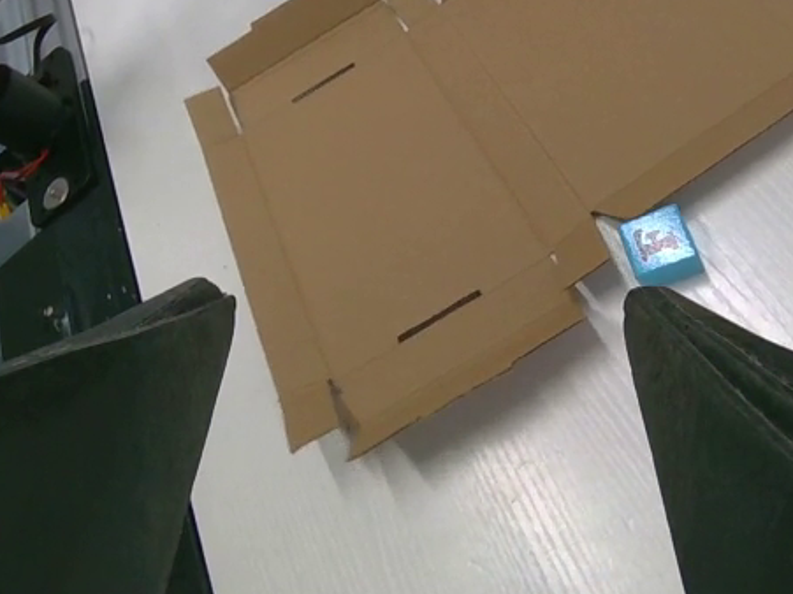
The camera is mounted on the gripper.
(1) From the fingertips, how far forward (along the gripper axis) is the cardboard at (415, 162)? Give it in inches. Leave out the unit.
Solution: 8.0
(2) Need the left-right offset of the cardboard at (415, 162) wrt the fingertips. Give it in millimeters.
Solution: left 11
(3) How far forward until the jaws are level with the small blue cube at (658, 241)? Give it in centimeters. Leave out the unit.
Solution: 10.7
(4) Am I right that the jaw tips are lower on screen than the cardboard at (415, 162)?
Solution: yes
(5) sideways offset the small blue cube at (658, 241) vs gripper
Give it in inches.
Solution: right 4.0
